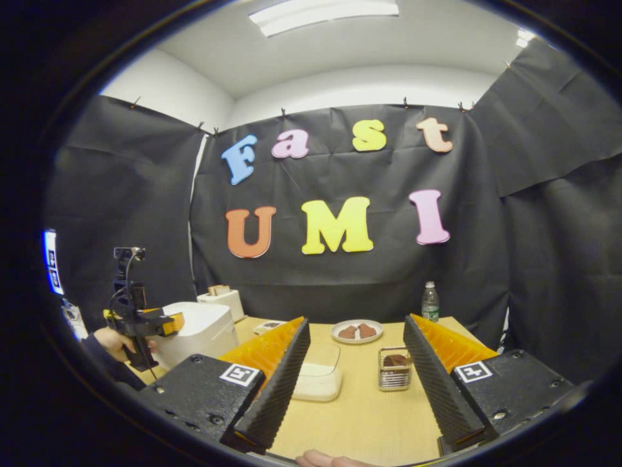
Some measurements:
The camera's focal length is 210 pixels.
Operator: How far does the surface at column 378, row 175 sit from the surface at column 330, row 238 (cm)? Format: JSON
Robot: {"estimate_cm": 45.7}
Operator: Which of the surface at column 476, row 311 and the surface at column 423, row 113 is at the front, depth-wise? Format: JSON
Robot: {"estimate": "surface at column 476, row 311"}
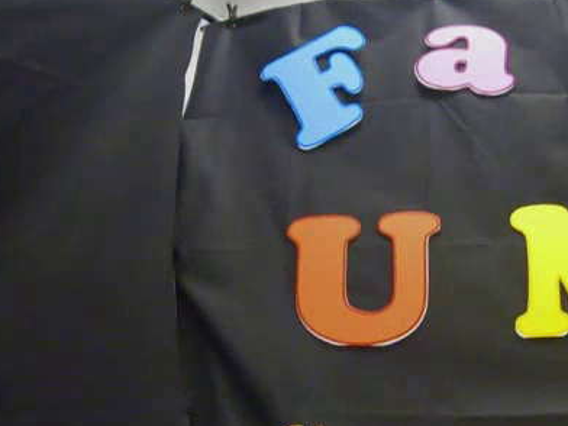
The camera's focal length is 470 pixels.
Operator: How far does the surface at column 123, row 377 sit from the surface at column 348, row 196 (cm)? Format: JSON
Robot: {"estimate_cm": 60.4}
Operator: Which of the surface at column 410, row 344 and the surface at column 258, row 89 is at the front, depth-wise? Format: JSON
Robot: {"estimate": "surface at column 410, row 344"}
